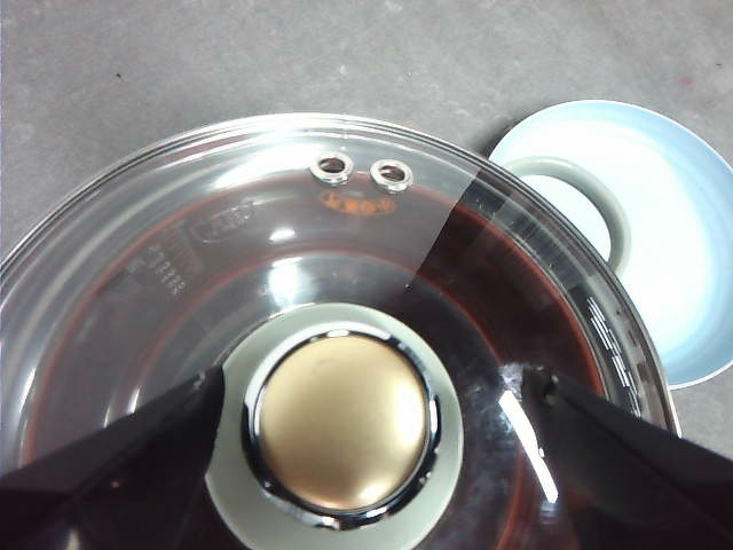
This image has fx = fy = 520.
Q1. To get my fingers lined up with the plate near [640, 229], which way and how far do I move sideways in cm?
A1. right by 18.5 cm

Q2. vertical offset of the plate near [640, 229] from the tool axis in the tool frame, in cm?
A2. down by 2.6 cm

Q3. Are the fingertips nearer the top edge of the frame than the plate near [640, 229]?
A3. no

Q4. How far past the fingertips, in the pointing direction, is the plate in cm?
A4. about 23.8 cm

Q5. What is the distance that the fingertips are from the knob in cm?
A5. about 1.9 cm

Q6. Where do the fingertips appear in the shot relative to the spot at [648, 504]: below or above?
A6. above

